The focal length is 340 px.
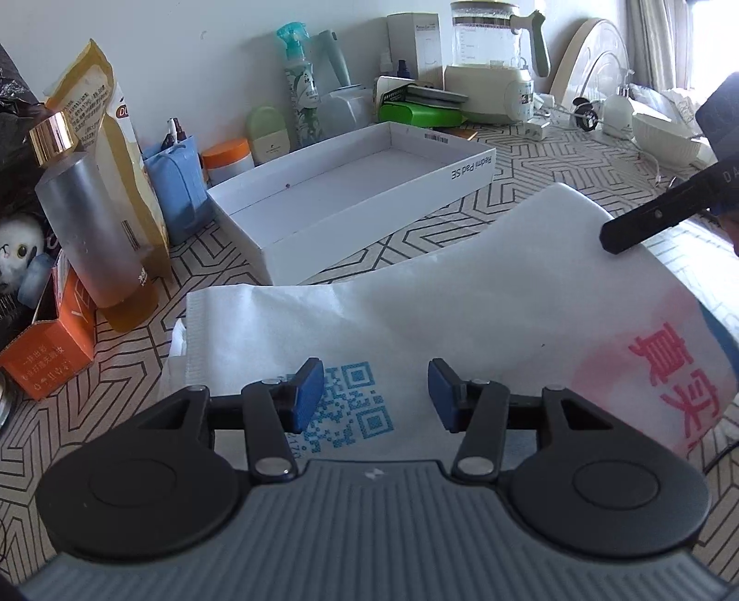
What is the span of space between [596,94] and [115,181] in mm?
1760

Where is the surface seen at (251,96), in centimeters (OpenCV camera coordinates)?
(-18.5, -29.0, 44.5)

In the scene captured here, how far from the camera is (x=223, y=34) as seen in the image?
1.197ft

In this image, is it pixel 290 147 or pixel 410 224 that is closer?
pixel 410 224

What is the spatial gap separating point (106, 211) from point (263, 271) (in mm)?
155

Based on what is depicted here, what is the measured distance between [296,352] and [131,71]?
44.6 centimetres

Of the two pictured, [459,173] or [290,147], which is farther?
[290,147]

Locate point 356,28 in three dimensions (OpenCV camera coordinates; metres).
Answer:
(-0.029, -0.456, 0.485)

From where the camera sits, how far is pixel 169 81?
35.3 centimetres

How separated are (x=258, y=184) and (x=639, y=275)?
395 mm

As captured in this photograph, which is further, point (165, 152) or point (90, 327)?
point (165, 152)

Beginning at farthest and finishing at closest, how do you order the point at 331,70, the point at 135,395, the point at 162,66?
1. the point at 331,70
2. the point at 162,66
3. the point at 135,395

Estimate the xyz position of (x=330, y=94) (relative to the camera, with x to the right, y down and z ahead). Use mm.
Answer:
(-64, -287, 455)

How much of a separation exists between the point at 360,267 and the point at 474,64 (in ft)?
1.599

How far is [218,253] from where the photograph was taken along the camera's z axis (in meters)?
0.322

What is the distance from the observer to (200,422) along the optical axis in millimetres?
73

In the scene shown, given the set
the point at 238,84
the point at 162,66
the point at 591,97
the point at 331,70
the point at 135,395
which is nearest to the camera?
the point at 135,395

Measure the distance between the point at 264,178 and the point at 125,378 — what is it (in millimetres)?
280

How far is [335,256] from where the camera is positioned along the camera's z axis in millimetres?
282

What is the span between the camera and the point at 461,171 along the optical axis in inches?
12.99

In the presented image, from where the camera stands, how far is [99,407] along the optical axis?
19.3cm

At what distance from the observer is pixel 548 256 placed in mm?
185

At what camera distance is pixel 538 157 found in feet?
1.418
